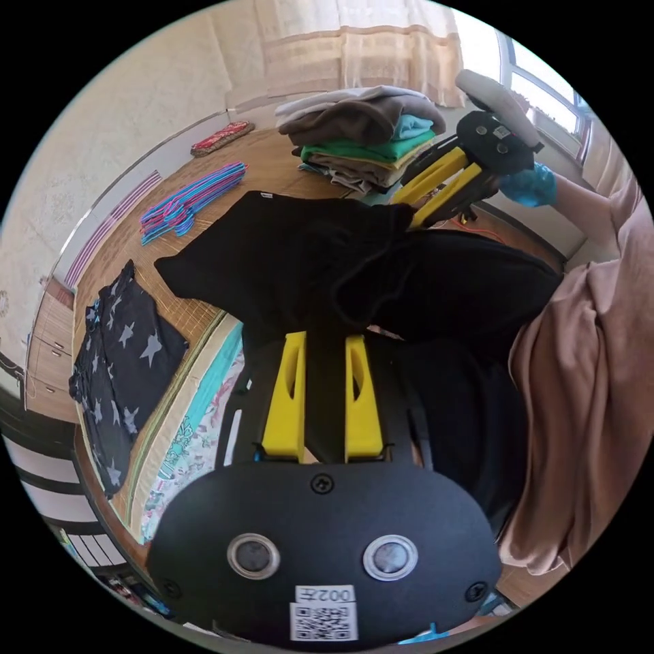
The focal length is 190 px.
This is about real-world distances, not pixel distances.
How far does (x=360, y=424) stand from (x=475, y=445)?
115 millimetres

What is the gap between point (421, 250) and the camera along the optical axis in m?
0.193

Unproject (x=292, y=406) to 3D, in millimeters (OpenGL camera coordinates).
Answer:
(-15, -31, -75)

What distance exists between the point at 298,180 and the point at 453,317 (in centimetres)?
50.0

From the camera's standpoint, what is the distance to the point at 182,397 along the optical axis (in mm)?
215

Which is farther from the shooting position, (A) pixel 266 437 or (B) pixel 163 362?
(B) pixel 163 362

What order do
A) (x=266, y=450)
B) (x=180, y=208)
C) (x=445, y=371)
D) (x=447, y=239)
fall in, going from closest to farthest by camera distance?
1. (x=266, y=450)
2. (x=445, y=371)
3. (x=447, y=239)
4. (x=180, y=208)

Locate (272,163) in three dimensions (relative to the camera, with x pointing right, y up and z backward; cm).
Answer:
(-20.7, 60.5, -51.5)

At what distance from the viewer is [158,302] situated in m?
0.293

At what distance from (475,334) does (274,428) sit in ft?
0.653

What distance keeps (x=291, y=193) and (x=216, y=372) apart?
41.4 centimetres

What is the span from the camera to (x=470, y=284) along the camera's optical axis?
16.4 centimetres

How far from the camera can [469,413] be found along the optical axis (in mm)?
120

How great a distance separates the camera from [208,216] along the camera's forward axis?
40.1 cm

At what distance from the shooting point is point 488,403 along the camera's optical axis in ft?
0.377

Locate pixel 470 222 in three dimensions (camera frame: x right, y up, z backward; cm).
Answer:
(91.9, 71.4, -93.9)

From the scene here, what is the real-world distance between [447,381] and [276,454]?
0.145 metres

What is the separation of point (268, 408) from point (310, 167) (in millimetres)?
604

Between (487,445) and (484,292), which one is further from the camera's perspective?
(484,292)

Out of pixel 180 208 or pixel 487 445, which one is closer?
pixel 487 445

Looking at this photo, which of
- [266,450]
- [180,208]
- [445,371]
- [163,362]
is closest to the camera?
[266,450]

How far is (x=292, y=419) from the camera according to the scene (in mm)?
70

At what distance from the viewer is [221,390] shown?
0.252 m
